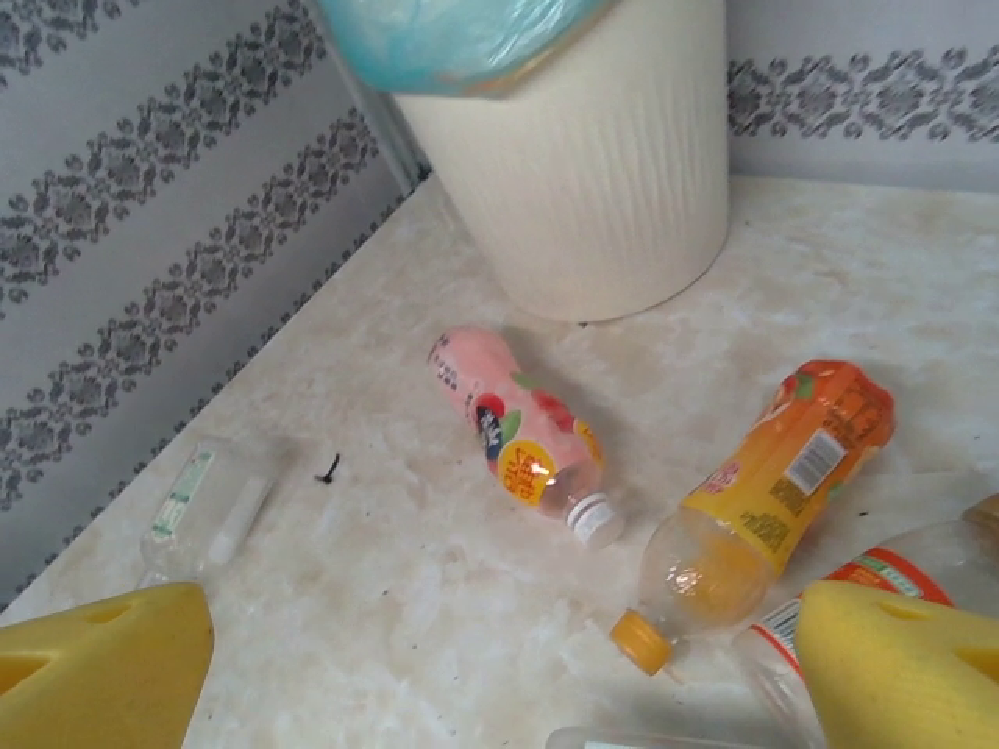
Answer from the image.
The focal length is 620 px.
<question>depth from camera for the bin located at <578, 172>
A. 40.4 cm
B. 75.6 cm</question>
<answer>A</answer>
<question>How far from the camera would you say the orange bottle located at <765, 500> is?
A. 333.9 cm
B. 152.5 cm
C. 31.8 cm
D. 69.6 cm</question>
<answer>C</answer>
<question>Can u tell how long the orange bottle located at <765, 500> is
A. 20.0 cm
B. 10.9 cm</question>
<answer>A</answer>
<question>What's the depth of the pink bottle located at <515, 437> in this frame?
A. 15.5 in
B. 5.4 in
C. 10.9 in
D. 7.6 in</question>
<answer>A</answer>
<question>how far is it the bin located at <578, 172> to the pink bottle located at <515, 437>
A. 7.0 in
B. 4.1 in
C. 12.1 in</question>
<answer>A</answer>
